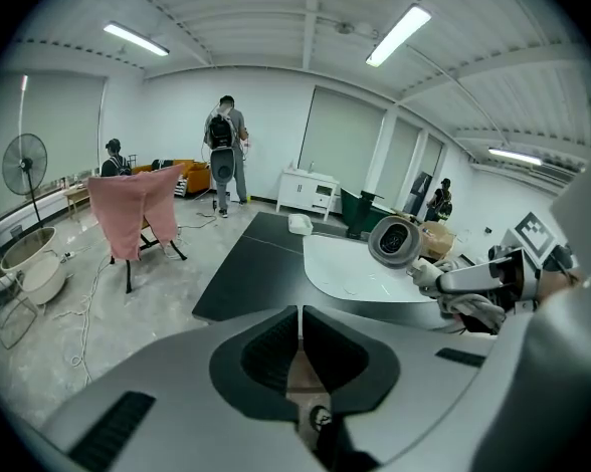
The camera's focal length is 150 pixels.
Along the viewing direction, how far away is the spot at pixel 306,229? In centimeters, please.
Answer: Approx. 50.9 centimeters.
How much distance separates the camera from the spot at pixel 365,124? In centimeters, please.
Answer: Approx. 256.1 centimeters.
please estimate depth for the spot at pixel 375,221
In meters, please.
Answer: Approx. 2.721 meters.
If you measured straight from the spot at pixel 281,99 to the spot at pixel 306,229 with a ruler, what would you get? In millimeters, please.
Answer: Approx. 3180 millimeters.
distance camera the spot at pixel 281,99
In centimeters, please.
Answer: Approx. 231.5 centimeters.
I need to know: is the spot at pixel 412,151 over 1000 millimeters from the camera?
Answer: Yes.
